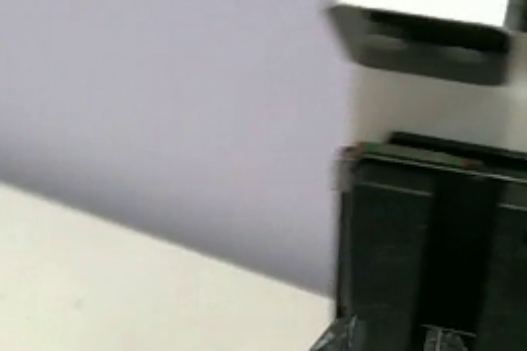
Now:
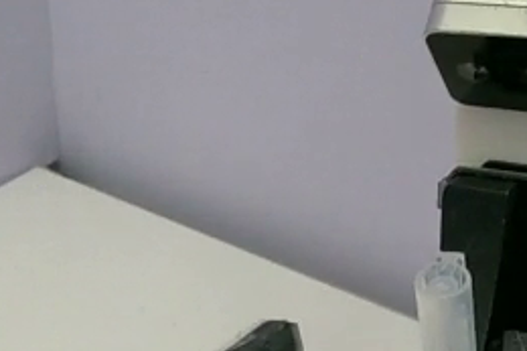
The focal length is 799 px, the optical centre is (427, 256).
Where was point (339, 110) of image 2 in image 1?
[181, 57]
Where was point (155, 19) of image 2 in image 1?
out of view
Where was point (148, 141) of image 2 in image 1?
out of view
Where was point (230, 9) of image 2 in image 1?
out of view
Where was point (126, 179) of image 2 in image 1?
out of view
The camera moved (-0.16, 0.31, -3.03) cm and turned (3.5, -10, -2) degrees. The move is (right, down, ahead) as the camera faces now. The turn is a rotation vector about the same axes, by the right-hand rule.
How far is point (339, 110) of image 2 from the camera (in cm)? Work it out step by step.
Same point in image 1: (181, 57)
Lens distortion: small
With the camera's turn undone = (181, 57) rotated by (-3.5, 10, 2) degrees = (335, 109)
Parallax in x = 335 - 339 = -4 px, too small to triangulate
Depth ~ 82.7 cm
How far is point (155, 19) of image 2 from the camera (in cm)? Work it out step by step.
Same point in image 1: out of view, so can't triangulate
Depth ~ 85.4 cm
